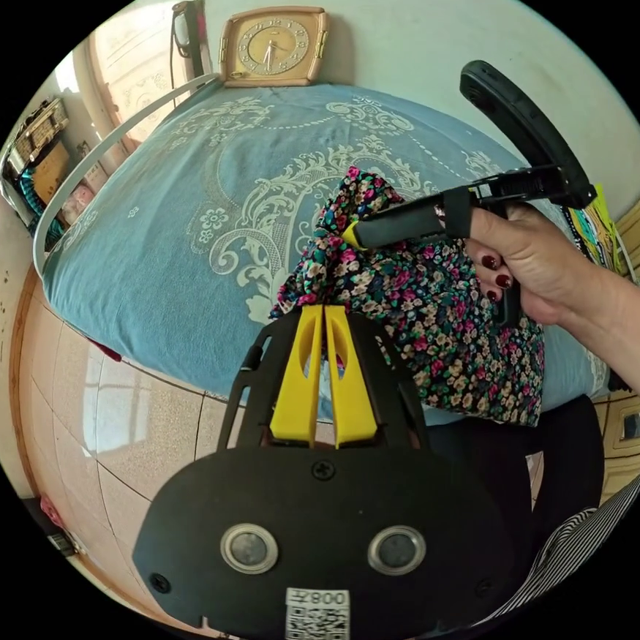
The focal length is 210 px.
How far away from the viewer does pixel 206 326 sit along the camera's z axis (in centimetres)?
28.5

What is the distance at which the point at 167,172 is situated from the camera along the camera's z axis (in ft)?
1.213

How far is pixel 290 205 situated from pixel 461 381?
423 millimetres

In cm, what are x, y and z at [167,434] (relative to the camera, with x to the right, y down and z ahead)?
(-95.4, 72.2, 95.7)

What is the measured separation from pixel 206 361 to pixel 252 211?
28.3 cm

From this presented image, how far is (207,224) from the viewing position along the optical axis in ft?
1.102

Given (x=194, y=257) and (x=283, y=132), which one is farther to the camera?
(x=283, y=132)

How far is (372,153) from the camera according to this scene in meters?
0.446

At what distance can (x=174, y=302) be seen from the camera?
290 millimetres

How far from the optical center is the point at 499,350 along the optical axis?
0.266m

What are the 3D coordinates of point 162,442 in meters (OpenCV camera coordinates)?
(-1.007, 0.786, 0.933)

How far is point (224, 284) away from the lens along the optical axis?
0.306 metres

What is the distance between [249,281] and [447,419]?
0.390m

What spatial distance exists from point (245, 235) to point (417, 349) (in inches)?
13.22

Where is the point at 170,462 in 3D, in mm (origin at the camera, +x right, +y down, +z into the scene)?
(-952, 907, 900)

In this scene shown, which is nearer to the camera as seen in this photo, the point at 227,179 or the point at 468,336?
the point at 468,336

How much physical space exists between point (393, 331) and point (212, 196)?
1.450 feet

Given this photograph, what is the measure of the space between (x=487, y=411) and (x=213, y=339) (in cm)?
42.6

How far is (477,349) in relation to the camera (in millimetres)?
263

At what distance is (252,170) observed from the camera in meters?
0.388
